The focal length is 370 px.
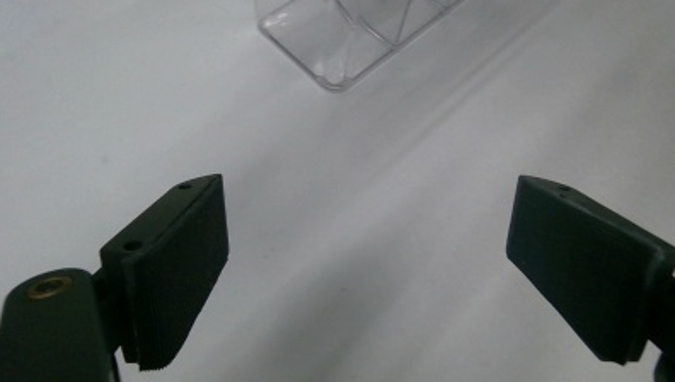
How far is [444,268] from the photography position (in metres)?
0.148

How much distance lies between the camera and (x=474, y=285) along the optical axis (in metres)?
0.147

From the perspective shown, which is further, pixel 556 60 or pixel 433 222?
pixel 556 60

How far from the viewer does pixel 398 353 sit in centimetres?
13.5

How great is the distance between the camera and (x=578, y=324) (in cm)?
6.9

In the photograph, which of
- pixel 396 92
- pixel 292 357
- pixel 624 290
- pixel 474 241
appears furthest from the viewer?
pixel 396 92

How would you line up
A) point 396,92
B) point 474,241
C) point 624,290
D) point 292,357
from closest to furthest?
point 624,290 → point 292,357 → point 474,241 → point 396,92

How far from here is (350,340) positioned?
0.136 m

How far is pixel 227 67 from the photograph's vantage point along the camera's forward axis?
0.177 meters

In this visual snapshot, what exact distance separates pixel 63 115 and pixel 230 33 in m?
0.083

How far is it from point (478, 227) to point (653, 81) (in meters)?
0.140

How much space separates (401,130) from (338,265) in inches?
2.72

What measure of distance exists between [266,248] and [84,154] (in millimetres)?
87

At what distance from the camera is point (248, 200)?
0.153 meters

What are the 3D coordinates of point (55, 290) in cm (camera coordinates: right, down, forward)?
(-4.7, 1.7, 6.2)

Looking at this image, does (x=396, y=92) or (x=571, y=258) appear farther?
(x=396, y=92)

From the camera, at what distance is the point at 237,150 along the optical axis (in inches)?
6.33

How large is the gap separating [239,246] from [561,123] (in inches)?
6.40

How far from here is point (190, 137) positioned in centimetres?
16.2

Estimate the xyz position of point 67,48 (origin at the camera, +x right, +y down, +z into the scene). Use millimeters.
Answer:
(-126, -66, 174)

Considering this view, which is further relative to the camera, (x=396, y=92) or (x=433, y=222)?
(x=396, y=92)

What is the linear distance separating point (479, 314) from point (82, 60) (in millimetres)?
207

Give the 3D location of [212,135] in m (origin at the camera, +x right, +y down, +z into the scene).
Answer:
(-0.055, -0.024, 0.163)
